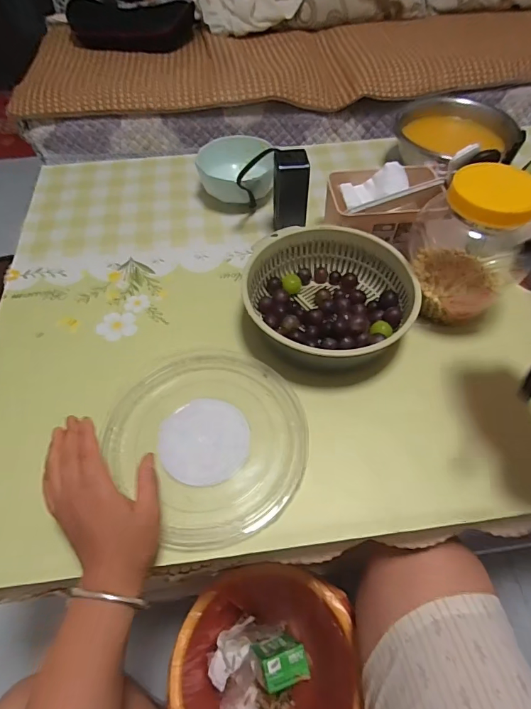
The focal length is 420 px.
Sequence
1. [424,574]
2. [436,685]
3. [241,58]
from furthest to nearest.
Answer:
[241,58]
[424,574]
[436,685]

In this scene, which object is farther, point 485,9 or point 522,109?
point 485,9

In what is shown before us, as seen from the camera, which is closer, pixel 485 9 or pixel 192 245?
pixel 192 245

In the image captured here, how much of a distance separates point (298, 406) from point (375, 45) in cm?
147.9

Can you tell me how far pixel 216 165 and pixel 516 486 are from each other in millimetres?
687

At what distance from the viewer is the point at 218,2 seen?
4.549 ft

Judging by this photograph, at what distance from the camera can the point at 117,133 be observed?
122.0cm

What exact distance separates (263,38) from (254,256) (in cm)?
123.7

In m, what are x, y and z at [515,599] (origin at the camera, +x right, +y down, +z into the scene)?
(0.506, 0.497, 0.854)

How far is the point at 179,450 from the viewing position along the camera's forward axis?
489 mm

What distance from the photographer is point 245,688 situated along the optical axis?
0.627 metres

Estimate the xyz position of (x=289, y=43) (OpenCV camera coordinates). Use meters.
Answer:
(0.079, -1.033, 1.401)

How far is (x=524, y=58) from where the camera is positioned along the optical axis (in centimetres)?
138.9

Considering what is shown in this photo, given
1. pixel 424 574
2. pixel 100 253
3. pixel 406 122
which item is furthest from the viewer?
pixel 406 122

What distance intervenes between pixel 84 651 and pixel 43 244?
24.02 inches

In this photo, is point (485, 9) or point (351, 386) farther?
point (485, 9)

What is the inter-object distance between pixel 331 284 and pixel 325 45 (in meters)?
1.212

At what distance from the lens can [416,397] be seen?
20.05 inches

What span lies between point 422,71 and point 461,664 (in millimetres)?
1566

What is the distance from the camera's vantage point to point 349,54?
138.0 cm

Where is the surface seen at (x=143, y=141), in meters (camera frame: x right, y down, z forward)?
(-0.361, -0.626, 1.240)

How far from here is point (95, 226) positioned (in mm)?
740

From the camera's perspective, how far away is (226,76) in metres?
1.239
